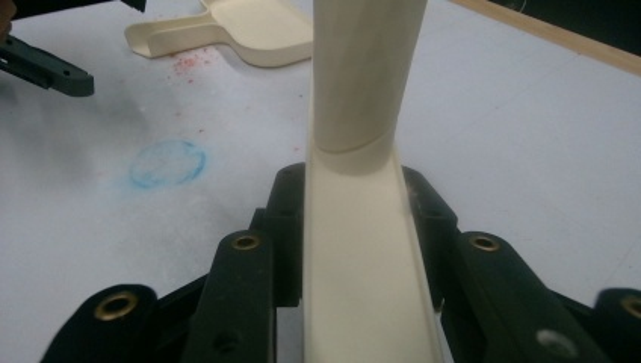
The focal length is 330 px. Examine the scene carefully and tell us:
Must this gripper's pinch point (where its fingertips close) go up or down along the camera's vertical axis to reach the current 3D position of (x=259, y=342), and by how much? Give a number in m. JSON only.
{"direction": "down", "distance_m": 0.017}

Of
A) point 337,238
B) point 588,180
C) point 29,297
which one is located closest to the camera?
point 337,238

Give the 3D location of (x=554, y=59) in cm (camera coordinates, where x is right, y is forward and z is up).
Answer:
(23.2, 32.3, 12.0)

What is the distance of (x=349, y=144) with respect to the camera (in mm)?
95

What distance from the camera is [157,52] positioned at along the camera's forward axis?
0.304 m

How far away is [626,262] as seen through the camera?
17.7 centimetres

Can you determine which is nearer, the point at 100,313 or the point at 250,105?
the point at 100,313

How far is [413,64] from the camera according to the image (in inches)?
12.19

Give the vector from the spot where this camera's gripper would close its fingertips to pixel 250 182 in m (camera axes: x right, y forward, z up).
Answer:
(-0.053, 0.096, 0.006)

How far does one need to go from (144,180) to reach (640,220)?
1.001 feet

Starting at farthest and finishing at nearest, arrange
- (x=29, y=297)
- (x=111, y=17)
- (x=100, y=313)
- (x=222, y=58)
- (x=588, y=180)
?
(x=111, y=17)
(x=222, y=58)
(x=588, y=180)
(x=29, y=297)
(x=100, y=313)

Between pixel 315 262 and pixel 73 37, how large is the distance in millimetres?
389

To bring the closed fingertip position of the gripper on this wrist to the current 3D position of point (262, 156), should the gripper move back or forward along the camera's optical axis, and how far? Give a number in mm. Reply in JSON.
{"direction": "forward", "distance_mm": 111}

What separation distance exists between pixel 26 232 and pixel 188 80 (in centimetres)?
16.1

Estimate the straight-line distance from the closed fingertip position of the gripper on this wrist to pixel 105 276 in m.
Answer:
0.135

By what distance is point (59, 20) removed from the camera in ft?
1.147

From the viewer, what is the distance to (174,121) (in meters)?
0.246

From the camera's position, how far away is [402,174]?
0.319 ft

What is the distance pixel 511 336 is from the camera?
49 millimetres

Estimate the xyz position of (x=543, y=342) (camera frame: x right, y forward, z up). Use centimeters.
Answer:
(3.3, 4.7, -2.4)

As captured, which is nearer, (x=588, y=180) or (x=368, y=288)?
(x=368, y=288)

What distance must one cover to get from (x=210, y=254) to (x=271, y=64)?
18.7 centimetres

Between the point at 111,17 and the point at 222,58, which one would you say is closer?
the point at 222,58

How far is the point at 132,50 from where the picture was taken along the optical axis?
1.015 feet

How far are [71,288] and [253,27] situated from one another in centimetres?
28.9

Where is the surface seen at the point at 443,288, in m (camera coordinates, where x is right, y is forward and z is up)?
(0.029, 0.076, -0.025)

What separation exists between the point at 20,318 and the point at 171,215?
0.258 ft
